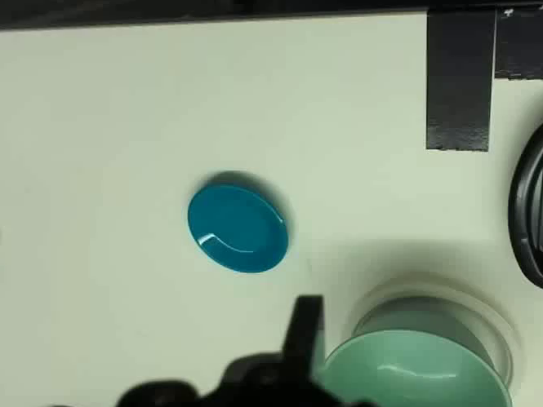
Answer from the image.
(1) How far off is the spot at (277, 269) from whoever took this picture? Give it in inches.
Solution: approximately 23.1 inches
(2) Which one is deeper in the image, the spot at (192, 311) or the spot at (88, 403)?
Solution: the spot at (88, 403)
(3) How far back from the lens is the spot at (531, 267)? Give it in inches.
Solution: approximately 18.3 inches
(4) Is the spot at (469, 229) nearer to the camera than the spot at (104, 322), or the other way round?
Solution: the spot at (469, 229)
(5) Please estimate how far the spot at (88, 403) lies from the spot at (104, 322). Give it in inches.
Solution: approximately 5.8 inches
